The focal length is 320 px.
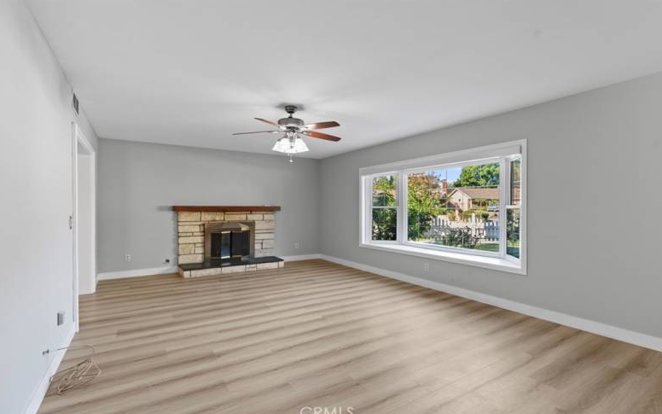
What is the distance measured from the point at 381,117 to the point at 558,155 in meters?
2.01

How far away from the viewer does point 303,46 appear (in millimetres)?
2359

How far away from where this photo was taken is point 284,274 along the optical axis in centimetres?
593

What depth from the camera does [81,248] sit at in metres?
4.53

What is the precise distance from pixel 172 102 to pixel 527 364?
4.24m

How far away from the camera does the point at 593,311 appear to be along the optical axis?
3198mm

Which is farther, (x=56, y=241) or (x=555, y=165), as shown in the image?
(x=555, y=165)

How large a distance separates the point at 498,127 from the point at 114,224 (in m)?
6.18

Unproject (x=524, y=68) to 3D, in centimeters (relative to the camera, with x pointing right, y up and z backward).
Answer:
(163, 117, -273)

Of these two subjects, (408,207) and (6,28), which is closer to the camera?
(6,28)

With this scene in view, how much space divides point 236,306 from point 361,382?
2217 millimetres

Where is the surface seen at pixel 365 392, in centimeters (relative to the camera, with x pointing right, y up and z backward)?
(24, -126, -219)

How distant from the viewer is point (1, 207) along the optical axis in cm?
152

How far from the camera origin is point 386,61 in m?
2.60

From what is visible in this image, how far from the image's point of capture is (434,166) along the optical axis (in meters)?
4.92

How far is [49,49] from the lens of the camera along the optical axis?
237 cm

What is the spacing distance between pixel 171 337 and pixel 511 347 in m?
3.14

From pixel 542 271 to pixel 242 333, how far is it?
10.8ft

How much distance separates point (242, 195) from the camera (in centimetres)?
684

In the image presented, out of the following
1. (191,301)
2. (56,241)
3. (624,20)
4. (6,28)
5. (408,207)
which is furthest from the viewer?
(408,207)

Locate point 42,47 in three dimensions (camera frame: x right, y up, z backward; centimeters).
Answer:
(-195, 108, -219)

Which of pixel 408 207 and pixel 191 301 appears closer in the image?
pixel 191 301

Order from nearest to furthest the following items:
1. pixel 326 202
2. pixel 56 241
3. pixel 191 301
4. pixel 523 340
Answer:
pixel 56 241
pixel 523 340
pixel 191 301
pixel 326 202
